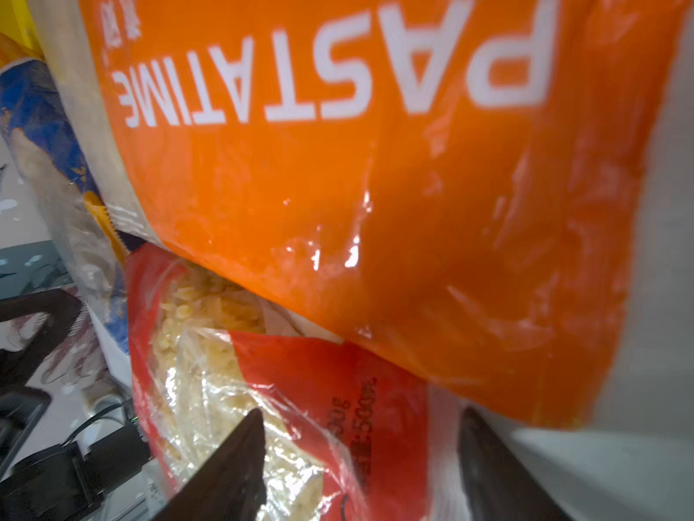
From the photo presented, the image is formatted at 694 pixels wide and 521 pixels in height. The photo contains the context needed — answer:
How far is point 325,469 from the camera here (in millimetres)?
91

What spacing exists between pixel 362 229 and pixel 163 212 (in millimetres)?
91

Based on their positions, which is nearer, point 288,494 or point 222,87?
point 222,87

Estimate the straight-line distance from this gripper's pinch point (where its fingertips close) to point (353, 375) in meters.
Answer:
0.015

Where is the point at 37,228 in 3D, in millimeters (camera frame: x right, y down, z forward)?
(-603, -59, 608)

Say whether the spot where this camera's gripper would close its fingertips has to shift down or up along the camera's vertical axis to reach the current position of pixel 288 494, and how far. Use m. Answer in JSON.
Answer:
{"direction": "down", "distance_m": 0.028}

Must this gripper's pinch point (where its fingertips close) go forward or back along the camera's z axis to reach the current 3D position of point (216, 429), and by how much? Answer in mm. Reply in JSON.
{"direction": "forward", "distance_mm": 23}

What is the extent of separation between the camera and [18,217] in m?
0.592

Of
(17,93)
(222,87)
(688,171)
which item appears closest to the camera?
(688,171)

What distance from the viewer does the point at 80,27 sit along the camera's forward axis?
0.112m

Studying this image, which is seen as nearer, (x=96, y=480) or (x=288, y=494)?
(x=288, y=494)

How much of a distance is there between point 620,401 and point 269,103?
0.337 feet

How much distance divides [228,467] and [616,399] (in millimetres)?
92

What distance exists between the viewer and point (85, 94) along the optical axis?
0.437 feet

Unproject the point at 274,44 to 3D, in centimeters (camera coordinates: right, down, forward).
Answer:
(-1.5, -4.2, 6.1)

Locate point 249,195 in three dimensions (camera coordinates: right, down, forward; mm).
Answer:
(-27, -17, 84)

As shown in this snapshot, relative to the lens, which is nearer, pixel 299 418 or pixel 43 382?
pixel 299 418

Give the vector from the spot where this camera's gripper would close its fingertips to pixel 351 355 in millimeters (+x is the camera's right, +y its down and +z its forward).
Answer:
(-3, -20, 2)

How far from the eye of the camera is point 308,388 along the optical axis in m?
0.092

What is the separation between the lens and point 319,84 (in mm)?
59

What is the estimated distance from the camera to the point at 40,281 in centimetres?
60.4

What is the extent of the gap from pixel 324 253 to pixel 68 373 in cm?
80.4

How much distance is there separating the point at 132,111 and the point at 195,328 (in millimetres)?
78

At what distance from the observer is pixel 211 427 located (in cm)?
12.0

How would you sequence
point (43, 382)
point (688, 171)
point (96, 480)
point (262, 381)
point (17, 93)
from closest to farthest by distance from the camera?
point (688, 171)
point (262, 381)
point (17, 93)
point (96, 480)
point (43, 382)

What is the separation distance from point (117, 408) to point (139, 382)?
55.3 cm

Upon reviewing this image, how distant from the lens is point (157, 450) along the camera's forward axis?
0.542 feet
